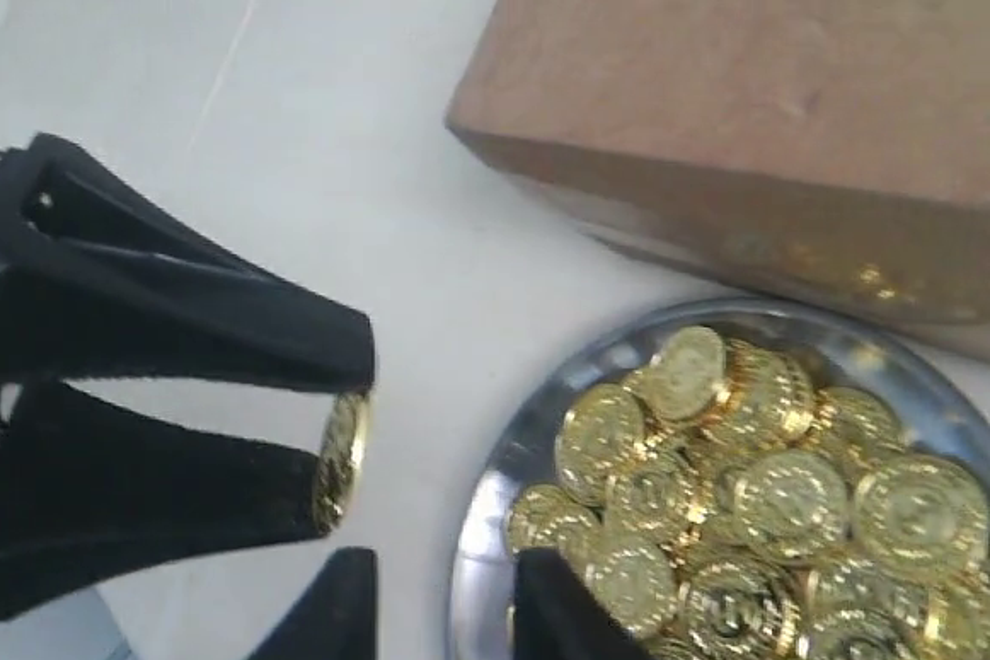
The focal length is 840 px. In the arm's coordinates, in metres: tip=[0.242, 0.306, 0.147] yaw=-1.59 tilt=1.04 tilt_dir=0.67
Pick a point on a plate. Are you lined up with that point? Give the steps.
Plate: at (859, 357)
Where the gripper would land if lowered straight down: (882, 655)
Gap right in the picture ≈ 0.004 m
Gap up in the picture ≈ 0.087 m
Picture right, in the arm's axes = (cos(yaw), sin(yaw)) = (cos(-1.59), sin(-1.59)) = (-0.019, -1.000)
Picture up, in the arm's axes = (-sin(yaw), cos(yaw)) = (1.000, -0.019)
Move = gap right × picture right + gap up × picture up = 0.004 × (-0.019, -1.000) + 0.087 × (1.000, -0.019) = (0.087, -0.006) m
Goal = tip + move = (0.242, 0.306) + (0.087, -0.006) = (0.329, 0.300) m
Distance to move = √(0.087² + (-0.006)²) = 0.087 m
Lined up (within 0.02 m)? 0.087 ≥ 0.02, so no
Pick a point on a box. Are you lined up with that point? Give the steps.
Box: at (791, 149)
Where the gripper would land if lowered straight down: (882, 655)
Gap right in the picture ≈ 0.030 m, ignoring height (the point only appears left of the landing spot because of the viewpoint)
Gap up in the picture ≈ 0.101 m
Picture right, in the arm's axes = (cos(yaw), sin(yaw)) = (cos(-1.59), sin(-1.59)) = (-0.019, -1.000)
Picture up, in the arm's axes = (-sin(yaw), cos(yaw)) = (1.000, -0.019)
Move = gap right × picture right + gap up × picture up = 0.030 × (-0.019, -1.000) + 0.101 × (1.000, -0.019) = (0.100, -0.032) m
Goal = tip + move = (0.242, 0.306) + (0.100, -0.032) = (0.342, 0.274) m
Distance to move = √(0.100² + (-0.032)²) = 0.105 m
Lined up (within 0.02 m)? 0.105 ≥ 0.02, so no
